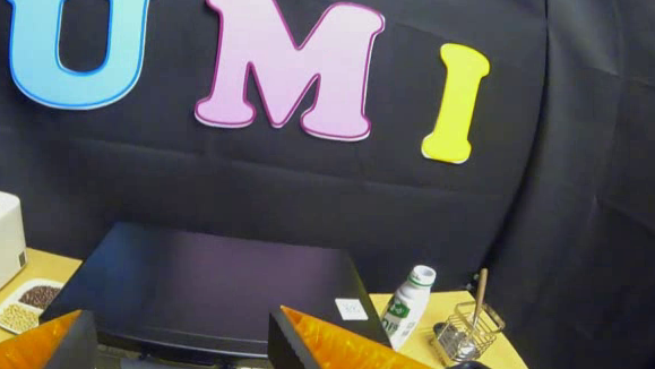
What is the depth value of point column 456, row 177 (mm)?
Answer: 907 mm.
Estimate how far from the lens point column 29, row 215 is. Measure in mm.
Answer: 598 mm.
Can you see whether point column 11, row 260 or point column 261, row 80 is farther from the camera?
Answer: Point column 261, row 80.
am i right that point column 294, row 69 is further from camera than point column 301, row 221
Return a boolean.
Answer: False
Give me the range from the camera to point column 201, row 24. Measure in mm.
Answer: 602 mm.
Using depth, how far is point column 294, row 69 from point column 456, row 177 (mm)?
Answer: 504 mm.
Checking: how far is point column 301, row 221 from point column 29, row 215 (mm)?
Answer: 597 mm.
